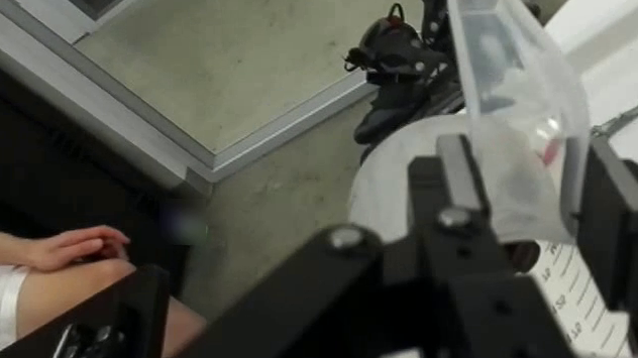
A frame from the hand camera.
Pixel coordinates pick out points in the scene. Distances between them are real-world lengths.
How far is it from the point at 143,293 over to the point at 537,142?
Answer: The distance is about 46.1 cm.
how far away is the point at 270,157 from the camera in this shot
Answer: 228.7 cm or so.
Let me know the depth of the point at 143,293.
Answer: The depth is 58.1 cm.
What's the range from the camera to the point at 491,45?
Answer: Around 18.6 cm.
